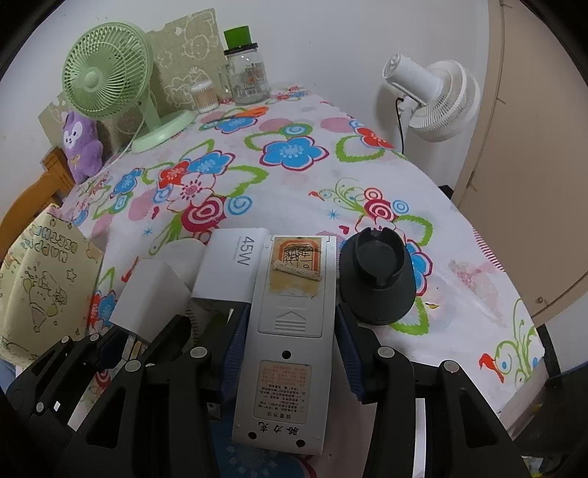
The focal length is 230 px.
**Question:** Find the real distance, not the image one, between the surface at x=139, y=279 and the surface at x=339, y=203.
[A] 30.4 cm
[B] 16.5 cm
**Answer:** [B] 16.5 cm

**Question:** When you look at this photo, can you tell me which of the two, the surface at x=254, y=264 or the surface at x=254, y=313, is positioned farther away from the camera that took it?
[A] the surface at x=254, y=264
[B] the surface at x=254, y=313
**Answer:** [A] the surface at x=254, y=264

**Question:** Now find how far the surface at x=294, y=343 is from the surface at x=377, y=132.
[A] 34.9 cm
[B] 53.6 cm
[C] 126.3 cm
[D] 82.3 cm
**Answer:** [D] 82.3 cm

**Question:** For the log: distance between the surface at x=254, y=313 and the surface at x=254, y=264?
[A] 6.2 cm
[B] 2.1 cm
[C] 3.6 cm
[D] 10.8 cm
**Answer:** [C] 3.6 cm

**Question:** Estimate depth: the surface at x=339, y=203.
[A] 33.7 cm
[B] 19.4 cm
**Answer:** [B] 19.4 cm

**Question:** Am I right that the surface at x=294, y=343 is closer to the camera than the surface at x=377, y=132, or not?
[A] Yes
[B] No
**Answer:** [A] Yes

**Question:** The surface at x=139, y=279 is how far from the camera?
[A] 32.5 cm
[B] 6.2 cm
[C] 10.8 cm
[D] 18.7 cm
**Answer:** [C] 10.8 cm

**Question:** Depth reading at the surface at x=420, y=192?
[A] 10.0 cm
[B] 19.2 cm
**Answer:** [B] 19.2 cm

